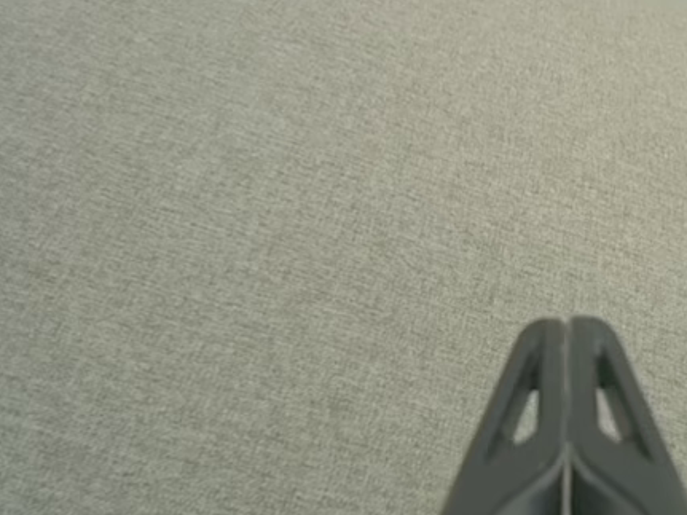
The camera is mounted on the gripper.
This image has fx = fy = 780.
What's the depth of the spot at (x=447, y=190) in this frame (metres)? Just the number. 0.252
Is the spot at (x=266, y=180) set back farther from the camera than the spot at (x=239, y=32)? no
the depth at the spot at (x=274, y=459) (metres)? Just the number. 0.193
